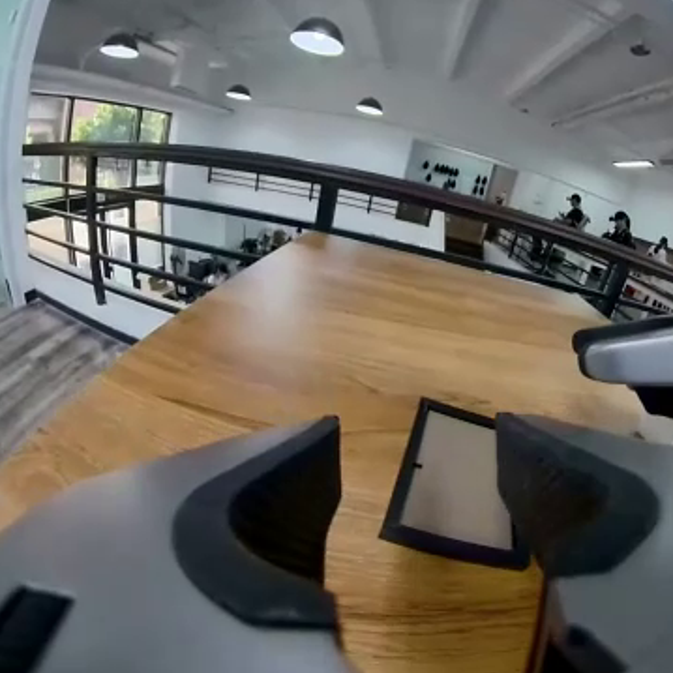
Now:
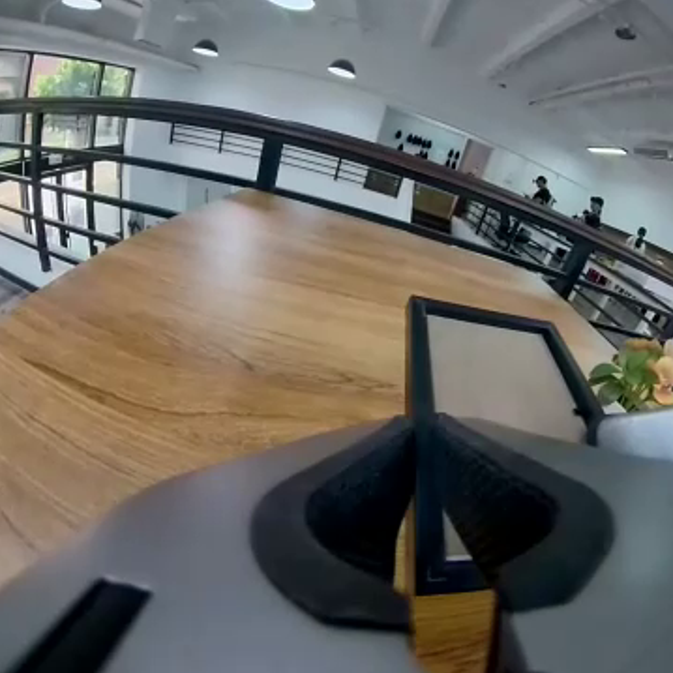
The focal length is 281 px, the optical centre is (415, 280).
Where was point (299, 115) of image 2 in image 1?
[330, 153]
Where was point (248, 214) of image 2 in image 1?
[321, 256]
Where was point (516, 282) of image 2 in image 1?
[563, 306]
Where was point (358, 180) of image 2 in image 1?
[390, 212]
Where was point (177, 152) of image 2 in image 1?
[214, 191]
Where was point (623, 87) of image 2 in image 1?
[642, 100]
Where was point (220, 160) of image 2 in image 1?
[256, 198]
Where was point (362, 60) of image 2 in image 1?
[388, 97]
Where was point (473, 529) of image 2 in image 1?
on the gripper
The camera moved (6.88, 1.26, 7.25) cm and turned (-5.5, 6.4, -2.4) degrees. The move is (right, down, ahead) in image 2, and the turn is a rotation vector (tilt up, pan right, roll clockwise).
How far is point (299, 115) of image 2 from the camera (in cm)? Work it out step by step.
Same point in image 1: (330, 153)
Lens distortion: too large to triangulate
Depth: about 494.0 cm
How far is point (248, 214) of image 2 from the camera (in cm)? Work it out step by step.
Same point in image 1: (321, 256)
Lens distortion: too large to triangulate
Depth: about 56.5 cm
